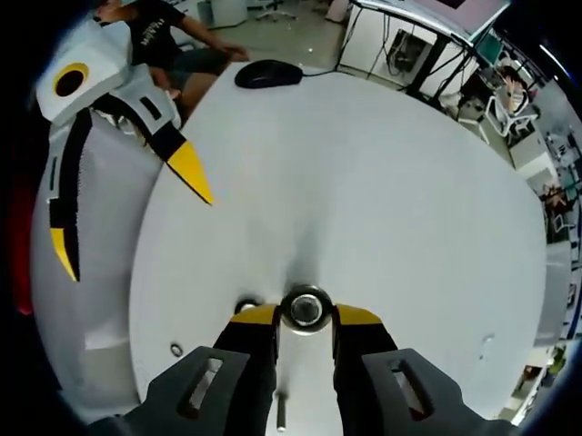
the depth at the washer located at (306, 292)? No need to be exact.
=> Looks like 12 centimeters.
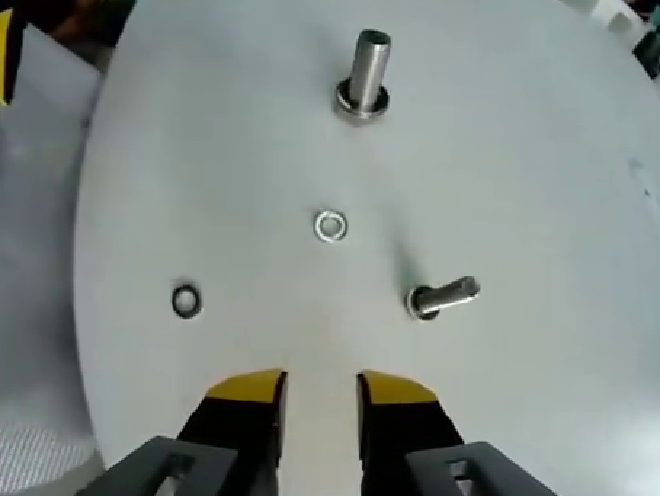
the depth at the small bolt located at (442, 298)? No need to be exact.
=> Looks like 13 centimeters.
